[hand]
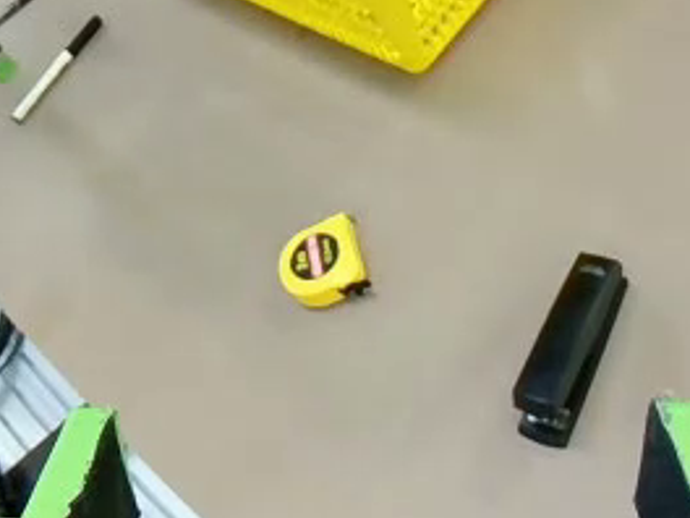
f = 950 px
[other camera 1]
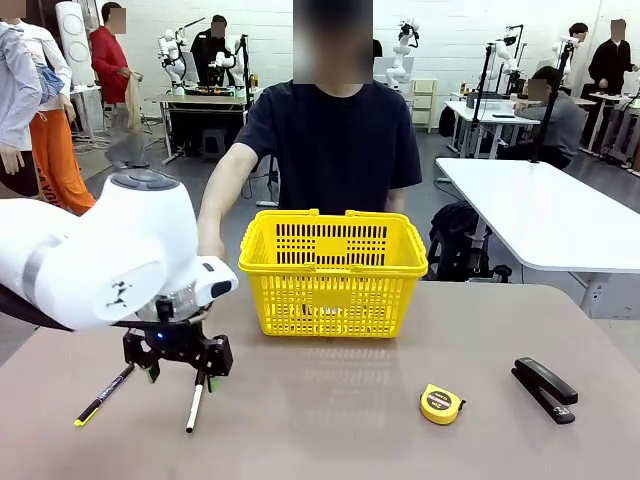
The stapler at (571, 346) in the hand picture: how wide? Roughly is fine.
4 cm
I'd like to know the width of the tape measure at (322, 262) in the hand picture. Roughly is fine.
6 cm
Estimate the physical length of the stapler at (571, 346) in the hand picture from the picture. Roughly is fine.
12 cm
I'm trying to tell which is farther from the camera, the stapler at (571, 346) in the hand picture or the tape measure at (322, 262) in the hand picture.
the tape measure
